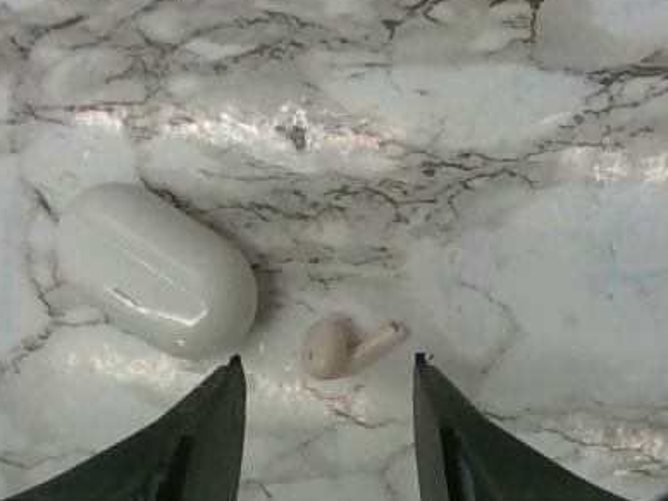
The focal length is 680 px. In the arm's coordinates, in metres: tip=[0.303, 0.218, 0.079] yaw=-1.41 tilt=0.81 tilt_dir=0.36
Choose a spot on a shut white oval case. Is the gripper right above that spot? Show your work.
Shut white oval case: pixel (159, 269)
Where the gripper would land: (377, 340)
Offset right in the picture ~ -0.060 m
Offset up in the picture ~ 0.023 m
Picture right, in the arm's axes = (cos(yaw), sin(yaw)) = (cos(-1.41), sin(-1.41)) = (0.160, -0.987)
Picture up, in the arm's axes = (-sin(yaw), cos(yaw)) = (0.987, 0.160)
Move = offset right * picture right + offset up * picture up = -0.060 * (0.160, -0.987) + 0.023 * (0.987, 0.160) = (0.013, 0.063) m
Target = tip + move = (0.303, 0.218) + (0.013, 0.063) = (0.316, 0.281) m
Length of the move = sqrt(0.013**2 + 0.063**2) = 0.064 m
Lined up (within 0.02 m)? 0.064 >= 0.02, so no
